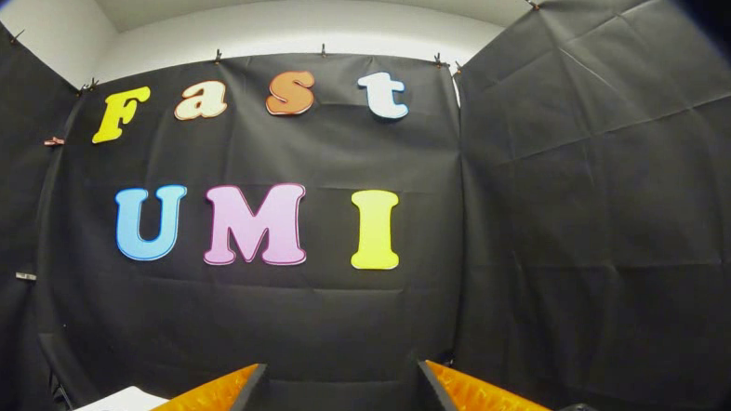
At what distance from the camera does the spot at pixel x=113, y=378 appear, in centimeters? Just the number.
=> 67.7
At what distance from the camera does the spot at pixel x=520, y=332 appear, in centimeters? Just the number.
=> 76.7
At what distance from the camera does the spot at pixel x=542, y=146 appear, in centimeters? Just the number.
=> 83.4
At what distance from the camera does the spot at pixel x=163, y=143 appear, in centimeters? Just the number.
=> 99.9
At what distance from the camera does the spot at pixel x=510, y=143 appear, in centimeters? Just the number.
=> 95.7
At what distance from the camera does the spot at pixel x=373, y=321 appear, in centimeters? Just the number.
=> 93.2
